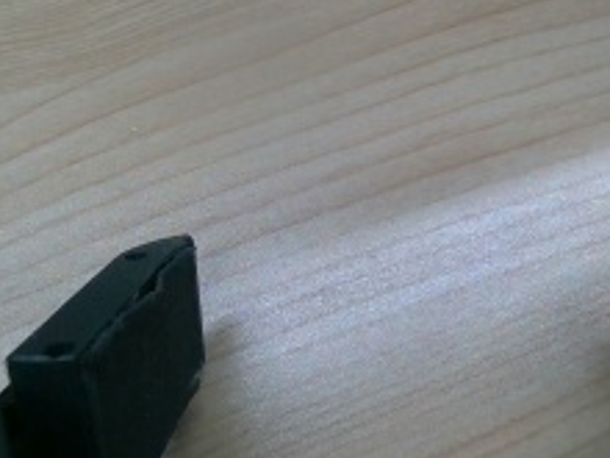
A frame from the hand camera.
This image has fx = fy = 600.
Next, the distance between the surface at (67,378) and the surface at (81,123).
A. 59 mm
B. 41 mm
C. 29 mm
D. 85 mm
D
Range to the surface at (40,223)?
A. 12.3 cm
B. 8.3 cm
A
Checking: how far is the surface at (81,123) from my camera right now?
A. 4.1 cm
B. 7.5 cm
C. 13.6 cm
C
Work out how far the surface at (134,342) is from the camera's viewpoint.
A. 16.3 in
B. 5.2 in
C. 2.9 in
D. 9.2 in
C
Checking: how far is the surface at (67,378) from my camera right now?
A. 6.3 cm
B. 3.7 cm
A
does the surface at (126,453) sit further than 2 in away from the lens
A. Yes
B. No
A
